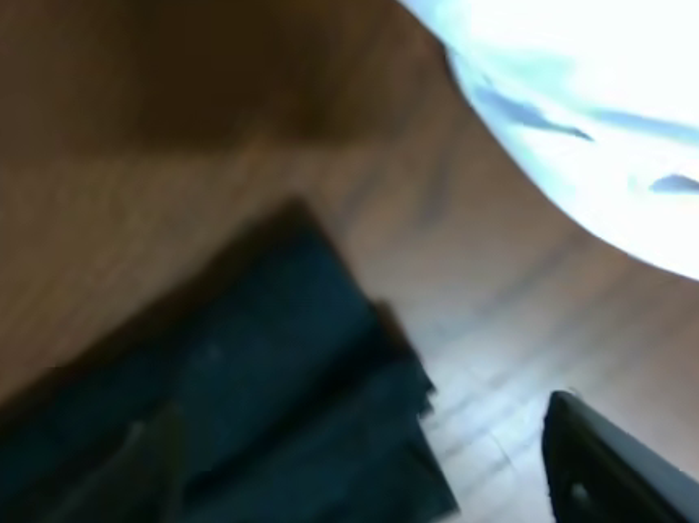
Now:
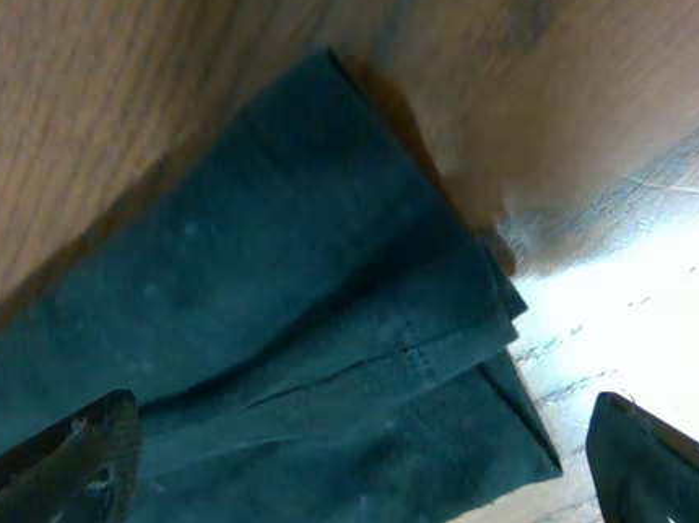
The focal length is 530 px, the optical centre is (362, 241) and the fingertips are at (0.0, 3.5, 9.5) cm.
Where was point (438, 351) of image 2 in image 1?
[383, 431]
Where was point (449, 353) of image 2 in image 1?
[389, 432]
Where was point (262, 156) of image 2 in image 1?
[266, 293]
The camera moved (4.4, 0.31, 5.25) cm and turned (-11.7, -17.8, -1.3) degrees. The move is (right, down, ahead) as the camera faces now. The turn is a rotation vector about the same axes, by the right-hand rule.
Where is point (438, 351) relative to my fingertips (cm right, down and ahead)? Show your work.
Match in image 1: (383, 431)
Lens distortion: small
Without the rotation = (383, 431) rotated by (11.7, 17.8, 1.3) degrees = (547, 325)
Shift in x = 547 - 438 = 109 px
Pixels from centre = 547 - 362 = 185 px
Depth = (focal length · move right - pixels from centre · move ahead) / shift = (530 · 4.4 - 185 · 5.25) / 109 = (2332 - 971.25) / 109 = 1360.75 / 109 = 12.5 cm
Right of the camera = (x - centre x) · depth / focal length = (438 - 362) · 12.5 / 530 = 1.8 cm
Down from the camera = (y - centre y) · depth / focal length = (351 - 241) · 12.5 / 530 = 2.6 cm
Offset = (right, down, depth) - fingertips = (1.8, 2.6, 12.5) - (0.0, 3.5, 9.5) = (1.8, -0.9, 3.0) cm
If I closed now, would that point be between the fingertips? no
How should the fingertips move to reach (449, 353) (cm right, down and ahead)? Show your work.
Match in image 1: (389, 432)
Lens distortion: small
Without the rotation = (389, 432) rotated by (11.7, 17.8, 1.3) degrees = (554, 326)
Shift in x = 554 - 449 = 105 px
Pixels from centre = 554 - 362 = 192 px
Depth = (focal length · move right - pixels from centre · move ahead) / shift = (530 · 4.4 - 192 · 5.25) / 105 = (2332 - 1008) / 105 = 1324 / 105 = 12.6 cm
Right of the camera = (x - centre x) · depth / focal length = (449 - 362) · 12.6 / 530 = 2.1 cm
Down from the camera = (y - centre y) · depth / focal length = (353 - 241) · 12.6 / 530 = 2.7 cm
Offset = (right, down, depth) - fingertips = (2.1, 2.7, 12.6) - (0.0, 3.5, 9.5) = (2.1, -0.8, 3.1) cm
If I closed now, would that point be between the fingertips? no
